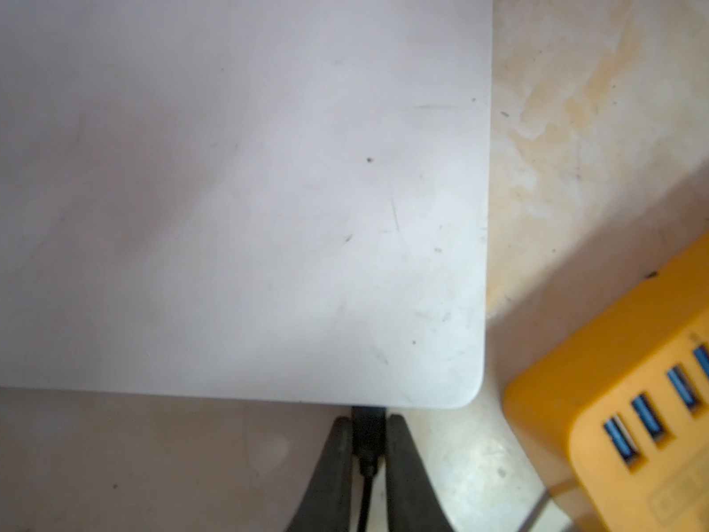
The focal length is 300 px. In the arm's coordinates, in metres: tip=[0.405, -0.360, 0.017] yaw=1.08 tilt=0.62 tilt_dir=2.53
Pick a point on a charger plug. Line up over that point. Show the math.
Charger plug: pixel (368, 425)
Spot straight below the gripper: (366, 431)
Error right in the image ≈ 0.000 m
Error up in the image ≈ 0.004 m
Image right, in the arm's axes = (cos(yaw), sin(yaw)) = (cos(1.08), sin(1.08)) = (0.471, 0.882)
Image up, in the arm's axes = (-sin(yaw), cos(yaw)) = (-0.882, 0.471)
Move = error right · image right + error up · image up = 0.000 · (0.471, 0.882) + 0.004 · (-0.882, 0.471) = (-0.004, 0.002) m
New position = tip + move = (0.405, -0.360) + (-0.004, 0.002) = (0.401, -0.358) m
Distance to move = √((-0.004)² + 0.002²) = 0.004 m
Lined up already (within 0.02 m)? 0.004 < 0.02, so yes
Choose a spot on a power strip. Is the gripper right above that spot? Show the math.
Power strip: pixel (655, 392)
Spot straight below the gripper: (366, 431)
Error right in the image ≈ 0.073 m
Error up in the image ≈ 0.015 m
Image right, in the arm's axes = (cos(yaw), sin(yaw)) = (cos(1.08), sin(1.08)) = (0.471, 0.882)
Image up, in the arm's axes = (-sin(yaw), cos(yaw)) = (-0.882, 0.471)
Move = error right · image right + error up · image up = 0.073 · (0.471, 0.882) + 0.015 · (-0.882, 0.471) = (0.021, 0.071) m
New position = tip + move = (0.405, -0.360) + (0.021, 0.071) = (0.426, -0.289) m
Distance to move = √(0.021² + 0.071²) = 0.074 m
Lined up (within 0.02 m)? 0.074 ≥ 0.02, so no
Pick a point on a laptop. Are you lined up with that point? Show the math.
Laptop: pixel (212, 194)
Spot straight below the gripper: (366, 431)
Error right in the image ≈ -0.047 m
Error up in the image ≈ 0.068 m
Image right, in the arm's axes = (cos(yaw), sin(yaw)) = (cos(1.08), sin(1.08)) = (0.471, 0.882)
Image up, in the arm's axes = (-sin(yaw), cos(yaw)) = (-0.882, 0.471)
Move = error right · image right + error up · image up = -0.047 · (0.471, 0.882) + 0.068 · (-0.882, 0.471) = (-0.082, -0.009) m
New position = tip + move = (0.405, -0.360) + (-0.082, -0.009) = (0.323, -0.369) m
Distance to move = √((-0.082)² + (-0.009)²) = 0.082 m
Lined up (within 0.02 m)? 0.082 ≥ 0.02, so no
